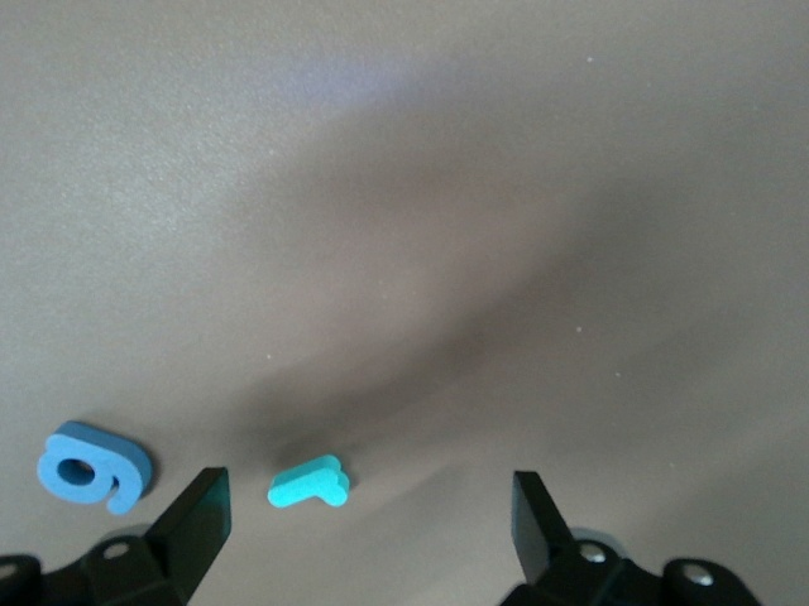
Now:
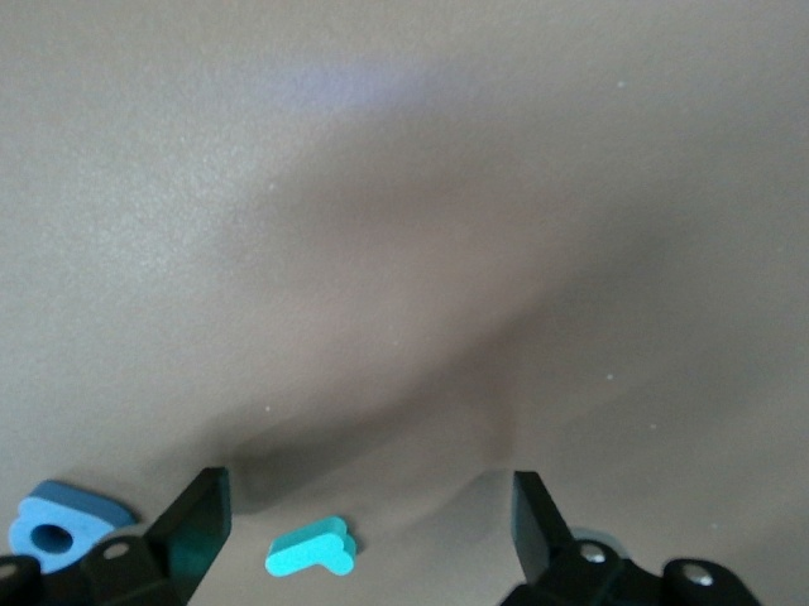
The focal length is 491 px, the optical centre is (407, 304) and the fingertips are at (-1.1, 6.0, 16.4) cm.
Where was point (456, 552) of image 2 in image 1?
[442, 488]
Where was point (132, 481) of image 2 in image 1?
[146, 422]
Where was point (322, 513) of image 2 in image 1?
[318, 452]
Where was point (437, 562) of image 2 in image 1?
[425, 498]
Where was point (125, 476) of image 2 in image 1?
[140, 418]
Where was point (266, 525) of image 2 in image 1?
[267, 463]
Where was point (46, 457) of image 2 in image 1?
[68, 399]
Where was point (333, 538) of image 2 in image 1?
[328, 473]
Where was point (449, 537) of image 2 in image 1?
[434, 474]
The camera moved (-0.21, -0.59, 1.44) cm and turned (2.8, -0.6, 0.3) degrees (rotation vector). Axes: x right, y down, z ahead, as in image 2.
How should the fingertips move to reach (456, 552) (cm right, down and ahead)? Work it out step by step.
Match in image 1: (442, 488)
Lens distortion: small
Corrected for the turn = (442, 488) rotated by (-2.8, 0.6, -0.3) degrees = (449, 516)
Disparity in y = 516 - 552 = -36 px
Pixels from centre = 516 - 304 = 212 px
Depth = (focal length * move down - pixels from centre * move ahead) / disparity = (491 * (-0.59) - 212 * 1.44) / (-36) = (-289.69 - 305.28) / (-36) = -594.97 / (-36) = 16.5 cm
Right of the camera = (x - centre x) * depth / focal length = (456 - 407) * 16.5 / 491 = 1.6 cm
Down from the camera = (y - centre y) * depth / focal length = (552 - 304) * 16.5 / 491 = 8.3 cm
Offset = (right, down, depth) - fingertips = (1.6, 8.3, 16.5) - (-1.1, 6.0, 16.4) = (2.7, 2.3, 0.1) cm
Is that point where the fingertips would close? no
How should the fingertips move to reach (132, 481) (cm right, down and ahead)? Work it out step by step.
Match in image 1: (146, 422)
Lens distortion: small
Corrected for the turn = (146, 422) rotated by (-2.8, 0.6, -0.3) degrees = (150, 448)
Disparity in y = 448 - 481 = -33 px
Pixels from centre = 448 - 304 = 144 px
Depth = (focal length * move down - pixels from centre * move ahead) / disparity = (491 * (-0.59) - 144 * 1.44) / (-33) = (-289.69 - 207.36) / (-33) = -497.05 / (-33) = 15.1 cm
Right of the camera: about -8.6 cm
Down from the camera: about 5.5 cm
Offset = (right, down, depth) - fingertips = (-8.6, 5.5, 15.1) - (-1.1, 6.0, 16.4) = (-7.5, -0.5, -1.3) cm
Is that point where the fingertips would close? no
